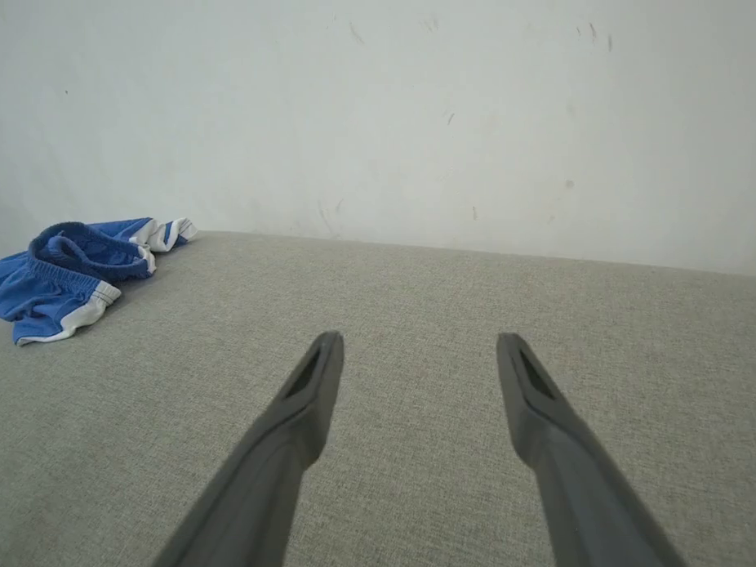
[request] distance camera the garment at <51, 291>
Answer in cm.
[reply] 38.2 centimeters.
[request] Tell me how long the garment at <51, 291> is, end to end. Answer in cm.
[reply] 18.8 centimeters.
